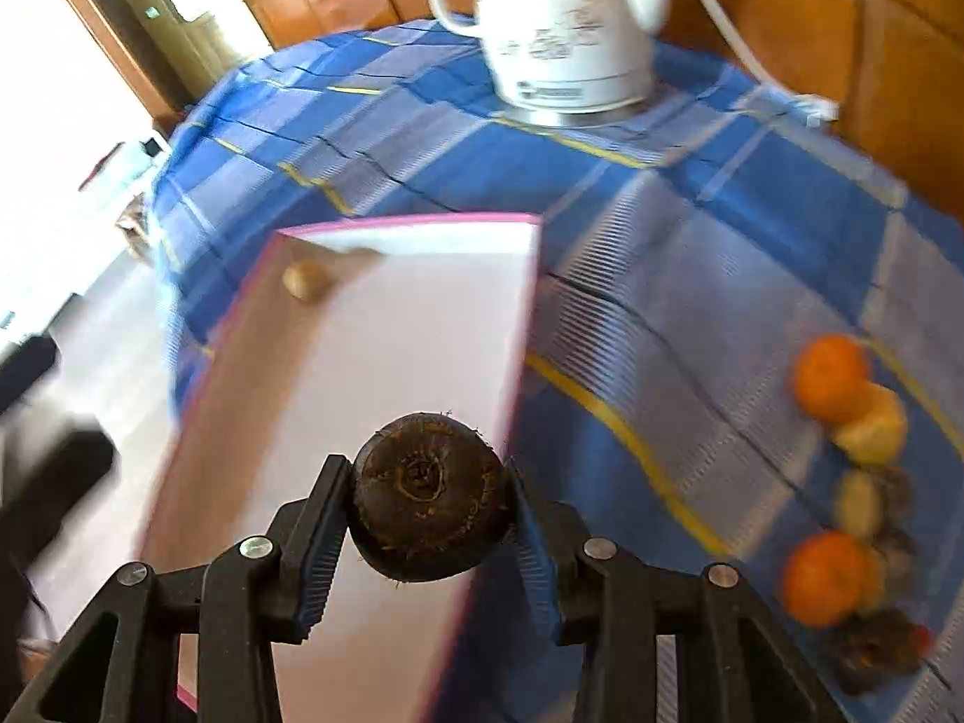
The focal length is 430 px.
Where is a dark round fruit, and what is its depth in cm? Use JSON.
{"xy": [429, 511], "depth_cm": 9.9}
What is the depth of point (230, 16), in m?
2.794
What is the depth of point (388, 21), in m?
0.679
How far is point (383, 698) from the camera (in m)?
0.143
